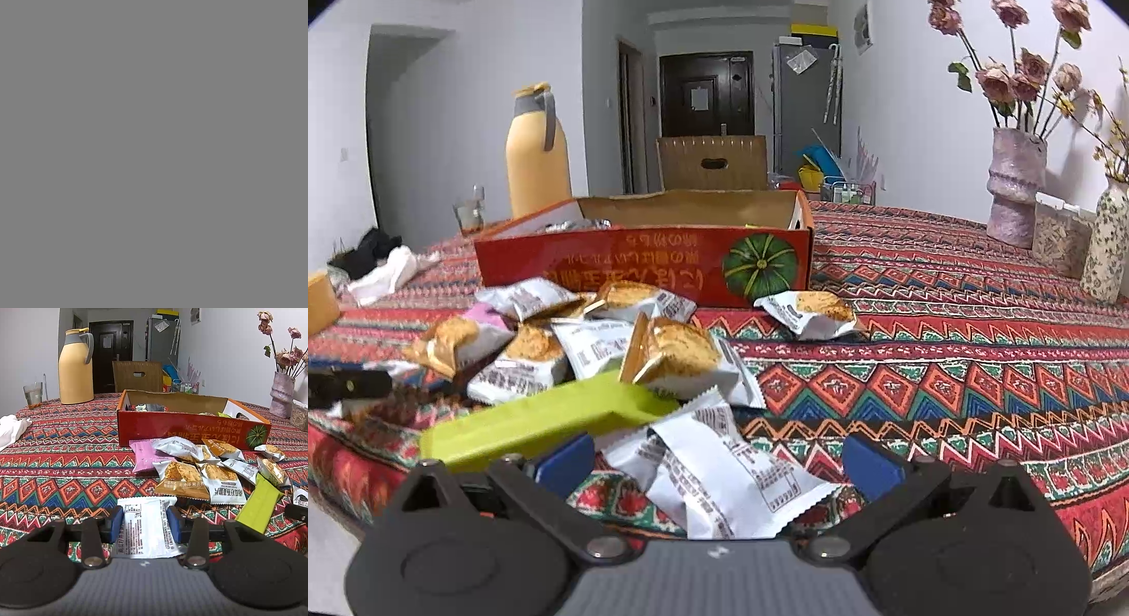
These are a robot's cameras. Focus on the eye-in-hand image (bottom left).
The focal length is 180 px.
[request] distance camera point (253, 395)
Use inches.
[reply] 44.8
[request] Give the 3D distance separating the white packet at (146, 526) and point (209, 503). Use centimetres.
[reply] 11.2
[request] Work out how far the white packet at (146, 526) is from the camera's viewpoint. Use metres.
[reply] 0.130
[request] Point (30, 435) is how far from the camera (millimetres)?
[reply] 359
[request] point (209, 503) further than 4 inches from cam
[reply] yep
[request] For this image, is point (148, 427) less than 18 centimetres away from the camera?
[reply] nope
